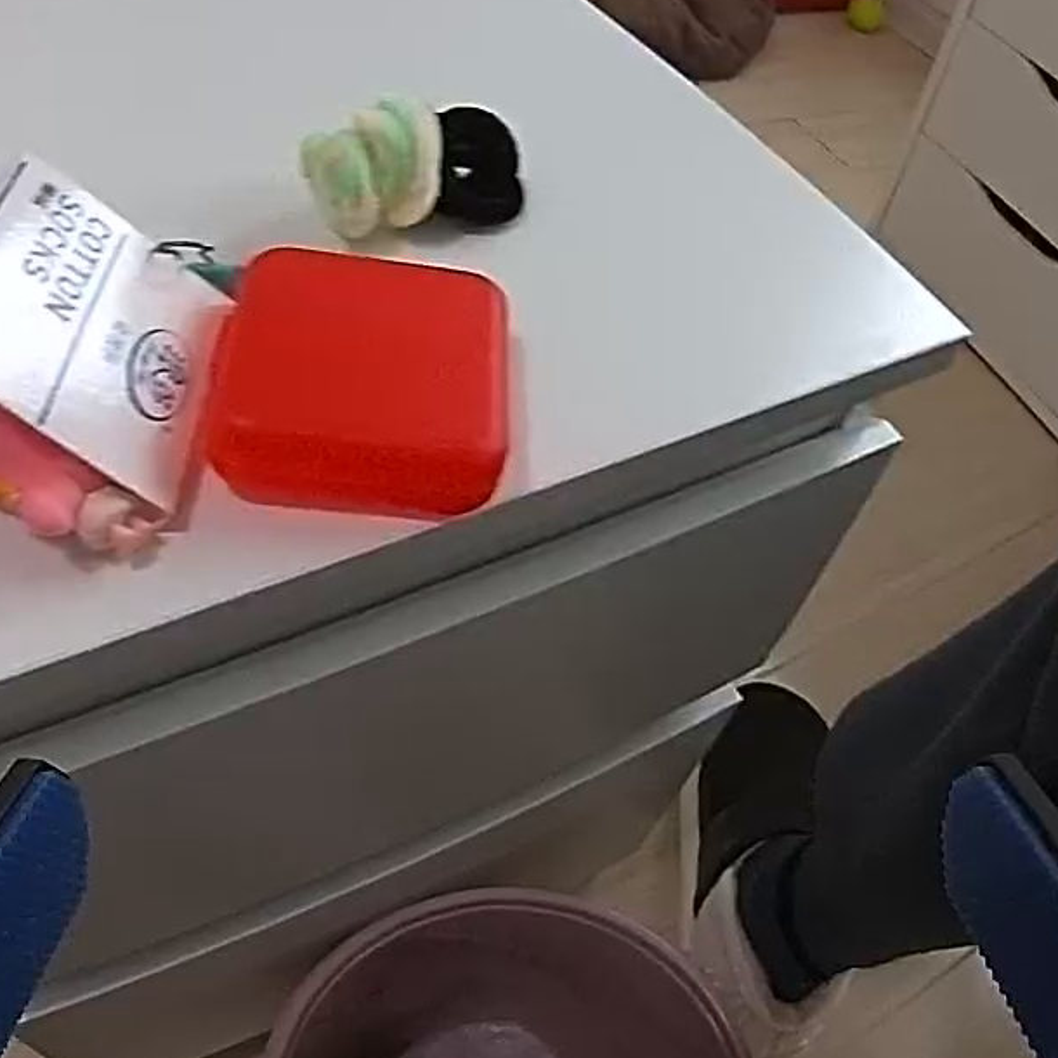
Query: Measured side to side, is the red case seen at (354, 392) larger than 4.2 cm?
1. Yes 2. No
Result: 1.
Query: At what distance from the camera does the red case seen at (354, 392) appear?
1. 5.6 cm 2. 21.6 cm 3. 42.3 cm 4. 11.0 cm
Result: 2.
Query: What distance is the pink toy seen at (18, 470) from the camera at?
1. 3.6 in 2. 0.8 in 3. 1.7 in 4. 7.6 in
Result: 4.
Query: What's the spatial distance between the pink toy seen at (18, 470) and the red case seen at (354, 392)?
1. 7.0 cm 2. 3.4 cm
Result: 1.
